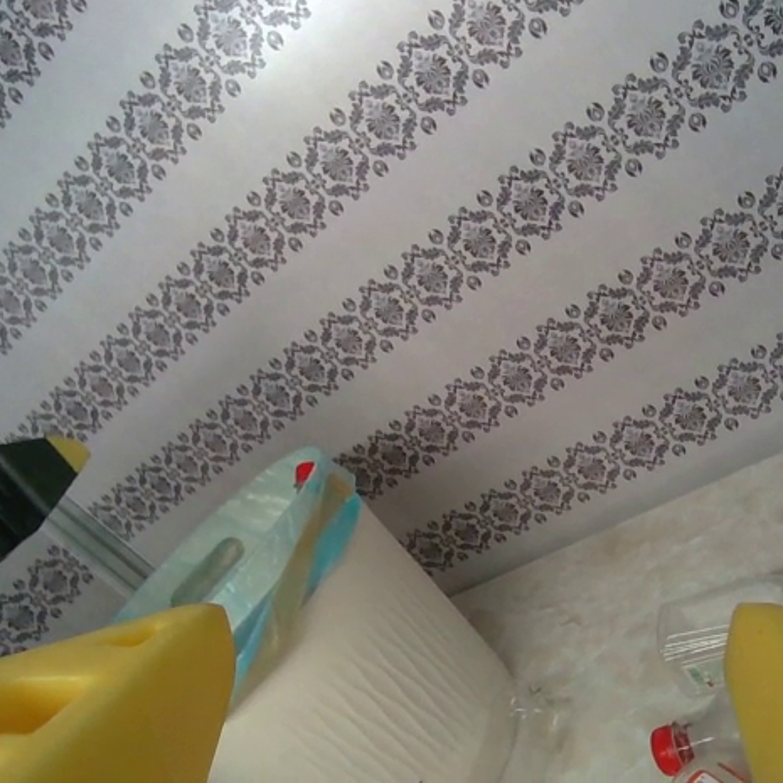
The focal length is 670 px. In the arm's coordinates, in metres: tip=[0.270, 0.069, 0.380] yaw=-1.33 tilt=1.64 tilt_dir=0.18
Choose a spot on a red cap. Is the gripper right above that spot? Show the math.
Red cap: pixel (672, 753)
Where the gripper would land: below the picture
Offset right in the picture ≈ -0.098 m
Offset up in the picture ≈ 0.244 m
Picture right, in the arm's axes = (cos(yaw), sin(yaw)) = (cos(-1.33), sin(-1.33)) = (0.238, -0.971)
Picture up, in the arm's axes = (-sin(yaw), cos(yaw)) = (0.971, 0.238)
Move = offset right · picture right + offset up · picture up = -0.098 · (0.238, -0.971) + 0.244 · (0.971, 0.238) = (0.214, 0.153) m
Goal = tip + move = (0.270, 0.069) + (0.214, 0.153) = (0.484, 0.222) m
Distance to move = √(0.214² + 0.153²) = 0.263 m
Lined up (within 0.02 m)? 0.263 ≥ 0.02, so no
